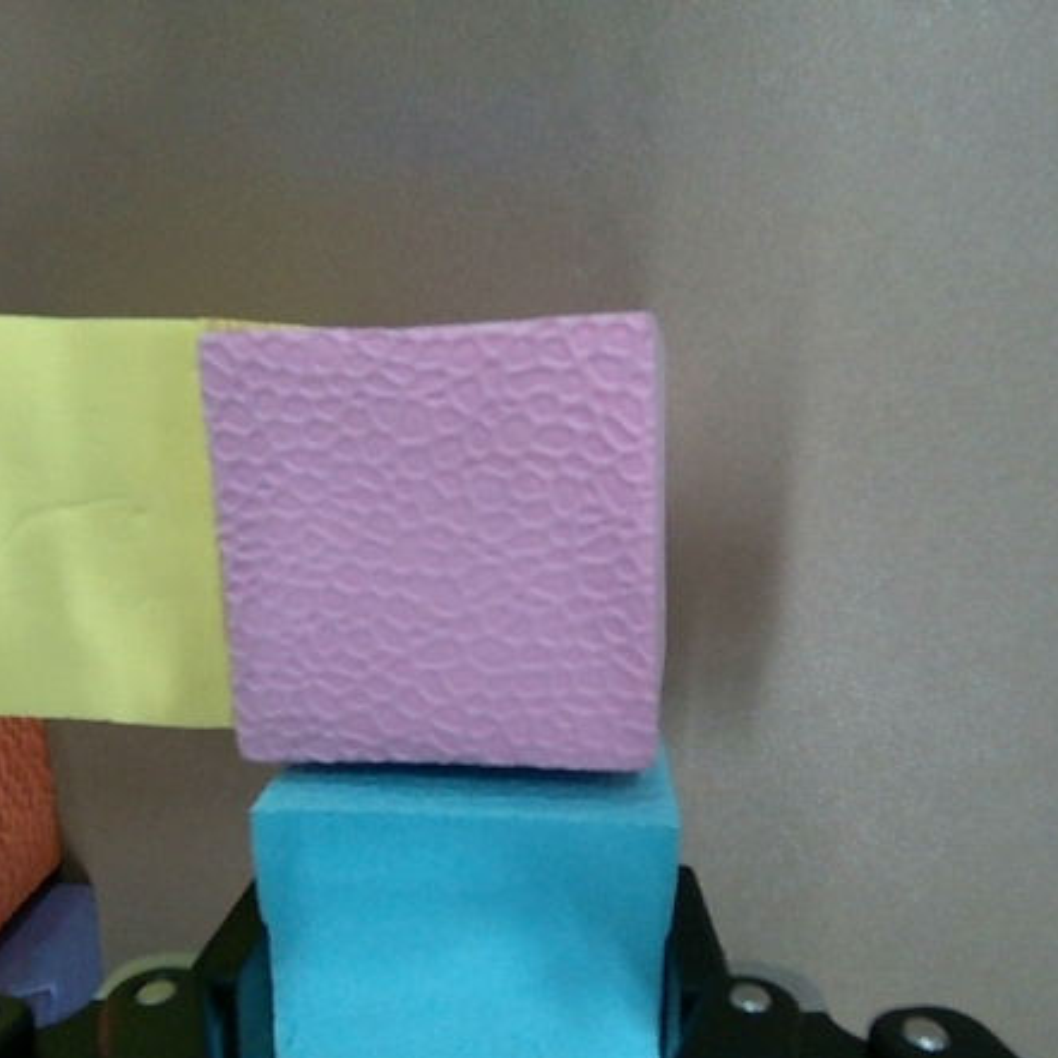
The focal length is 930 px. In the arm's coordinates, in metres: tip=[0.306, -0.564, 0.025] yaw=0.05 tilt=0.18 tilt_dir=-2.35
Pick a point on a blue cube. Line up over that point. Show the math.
Blue cube: pixel (464, 948)
Where the gripper would land: (479, 937)
Offset right in the picture ≈ 0.005 m
Offset up in the picture ≈ 0.018 m
Picture right, in the arm's axes = (cos(yaw), sin(yaw)) = (cos(0.05), sin(0.05)) = (0.999, 0.050)
Picture up, in the arm's axes = (-sin(yaw), cos(yaw)) = (-0.050, 0.999)
Move = offset right × picture right + offset up × picture up = 0.005 × (0.999, 0.050) + 0.018 × (-0.050, 0.999) = (0.004, 0.018) m
New position = tip + move = (0.306, -0.564) + (0.004, 0.018) = (0.310, -0.546) m
Length of the move = √(0.004² + 0.018²) = 0.018 m
Lined up to begin with (within 0.02 m)? 0.018 < 0.02, so yes
